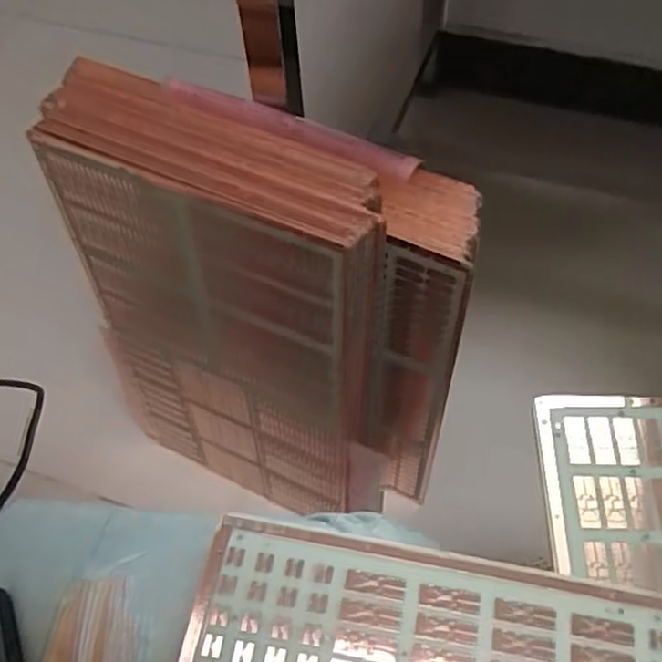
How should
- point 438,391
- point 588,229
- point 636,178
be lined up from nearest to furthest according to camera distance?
point 438,391 < point 588,229 < point 636,178

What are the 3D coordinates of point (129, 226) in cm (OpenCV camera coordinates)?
(-14.4, -7.5, 49.8)

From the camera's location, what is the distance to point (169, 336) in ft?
1.963

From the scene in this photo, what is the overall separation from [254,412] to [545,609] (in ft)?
1.290

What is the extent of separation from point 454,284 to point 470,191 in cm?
6.8

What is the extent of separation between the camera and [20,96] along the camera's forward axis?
1.047 meters

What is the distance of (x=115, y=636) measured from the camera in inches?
11.45

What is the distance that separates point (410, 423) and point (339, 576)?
14.58 inches

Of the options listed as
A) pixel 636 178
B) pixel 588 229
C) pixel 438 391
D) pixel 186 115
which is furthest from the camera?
pixel 636 178

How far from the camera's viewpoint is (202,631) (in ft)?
0.908

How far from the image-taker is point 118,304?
59.8 centimetres

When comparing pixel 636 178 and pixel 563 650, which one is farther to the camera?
pixel 636 178

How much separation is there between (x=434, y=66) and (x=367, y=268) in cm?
76.5

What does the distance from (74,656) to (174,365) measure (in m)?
0.362

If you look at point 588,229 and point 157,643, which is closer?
point 157,643

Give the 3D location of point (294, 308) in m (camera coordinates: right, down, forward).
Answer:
(-0.025, -0.015, 0.477)

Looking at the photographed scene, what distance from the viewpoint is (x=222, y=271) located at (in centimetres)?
48.4

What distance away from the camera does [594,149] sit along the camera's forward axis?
1.085 m

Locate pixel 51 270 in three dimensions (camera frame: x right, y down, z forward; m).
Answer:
(-0.481, -0.104, 1.200)

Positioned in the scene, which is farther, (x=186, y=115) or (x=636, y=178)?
(x=636, y=178)

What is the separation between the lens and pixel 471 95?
1105mm

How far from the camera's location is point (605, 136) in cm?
109.0
